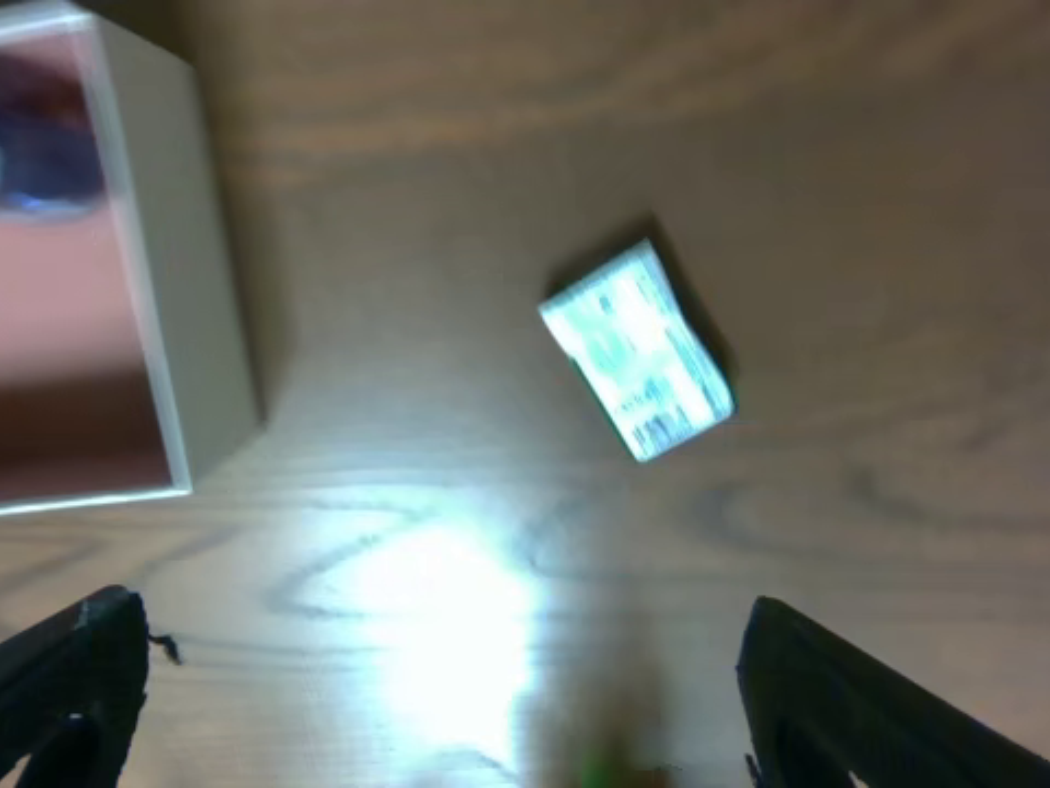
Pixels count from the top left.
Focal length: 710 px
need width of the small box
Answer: roughly 5.1 cm
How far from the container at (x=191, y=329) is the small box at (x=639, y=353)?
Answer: ~19.9 cm
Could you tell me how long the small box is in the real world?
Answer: Roughly 8.9 cm.
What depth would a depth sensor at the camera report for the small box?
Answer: Maybe 31.9 cm.
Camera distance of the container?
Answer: 30.9 cm.
